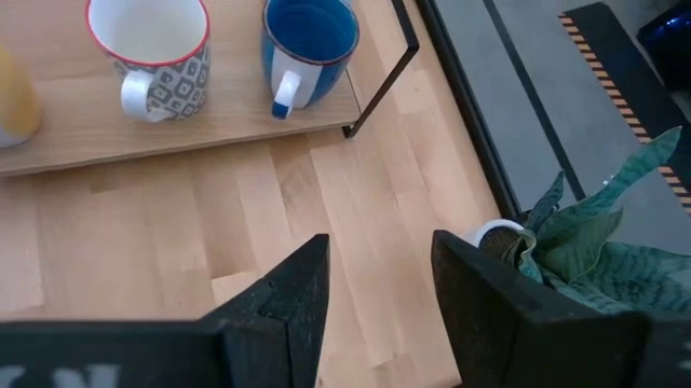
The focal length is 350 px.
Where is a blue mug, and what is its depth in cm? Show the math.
Location: (310, 37)
Edges: (262, 59), (349, 59)
Size in the image = 349 - 262 = 87 px
Actual size ≈ 8.2 cm
Distance = focal length * actual size / size in the image = 350 * 8.2 / 87 = 33.0 cm
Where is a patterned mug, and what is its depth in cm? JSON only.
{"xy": [149, 32], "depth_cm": 26.9}
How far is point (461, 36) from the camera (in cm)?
198.5
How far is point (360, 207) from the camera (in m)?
0.42
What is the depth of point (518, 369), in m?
0.06
